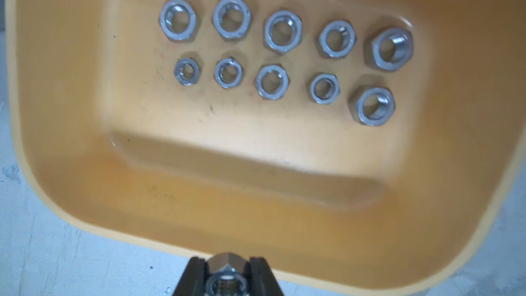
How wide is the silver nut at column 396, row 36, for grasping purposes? 3.0 cm
